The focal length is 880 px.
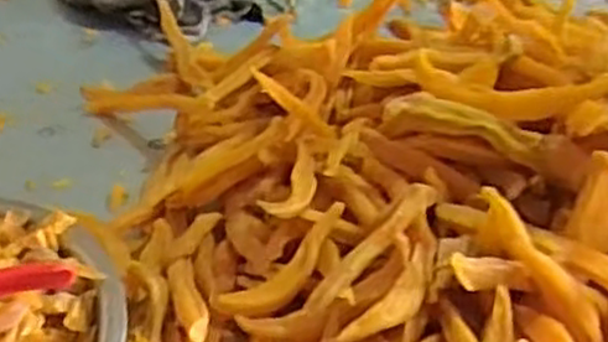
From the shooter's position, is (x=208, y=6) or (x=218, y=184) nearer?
(x=218, y=184)

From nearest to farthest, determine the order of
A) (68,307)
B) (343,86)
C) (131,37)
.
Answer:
(68,307)
(343,86)
(131,37)

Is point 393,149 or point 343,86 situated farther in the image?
point 343,86

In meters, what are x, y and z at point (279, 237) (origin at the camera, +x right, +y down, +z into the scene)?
(-0.017, 0.045, 0.603)

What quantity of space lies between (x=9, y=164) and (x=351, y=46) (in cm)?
31.2

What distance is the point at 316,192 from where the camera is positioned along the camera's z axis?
2.047ft

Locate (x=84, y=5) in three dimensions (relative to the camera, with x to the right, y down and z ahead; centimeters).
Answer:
(-23.4, -17.7, 93.2)

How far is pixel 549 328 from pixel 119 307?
253mm

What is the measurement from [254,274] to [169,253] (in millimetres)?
70

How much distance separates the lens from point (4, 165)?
28.89 inches

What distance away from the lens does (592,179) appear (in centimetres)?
58.1

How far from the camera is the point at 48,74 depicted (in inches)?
33.61

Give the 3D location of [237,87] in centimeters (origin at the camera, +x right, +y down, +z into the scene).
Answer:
(-5.9, -7.3, 77.2)

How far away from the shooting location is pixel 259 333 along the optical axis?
543 millimetres

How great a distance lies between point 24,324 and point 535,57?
0.460m

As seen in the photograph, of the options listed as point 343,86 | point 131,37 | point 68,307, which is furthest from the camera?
point 131,37

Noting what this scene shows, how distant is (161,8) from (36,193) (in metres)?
0.274

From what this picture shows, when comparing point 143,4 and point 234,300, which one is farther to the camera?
point 143,4

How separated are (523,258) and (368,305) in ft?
0.321

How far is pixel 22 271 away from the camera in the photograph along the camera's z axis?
47.7 cm

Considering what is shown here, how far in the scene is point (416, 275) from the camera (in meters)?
0.551

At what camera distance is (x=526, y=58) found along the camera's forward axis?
0.740 meters

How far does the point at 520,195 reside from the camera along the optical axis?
63.8cm
